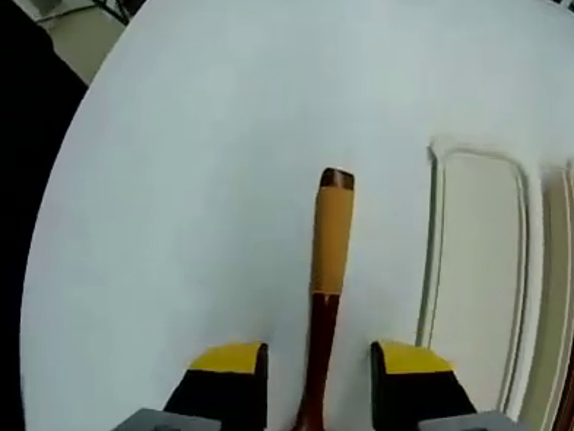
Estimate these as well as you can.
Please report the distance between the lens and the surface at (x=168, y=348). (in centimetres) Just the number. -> 12.8
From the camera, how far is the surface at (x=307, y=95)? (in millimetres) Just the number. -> 155
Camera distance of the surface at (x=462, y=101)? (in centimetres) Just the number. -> 14.7
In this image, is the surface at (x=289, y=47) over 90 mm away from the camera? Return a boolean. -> true
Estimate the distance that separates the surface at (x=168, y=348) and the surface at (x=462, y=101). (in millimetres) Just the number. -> 201
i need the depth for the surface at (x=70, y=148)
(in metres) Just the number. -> 0.165
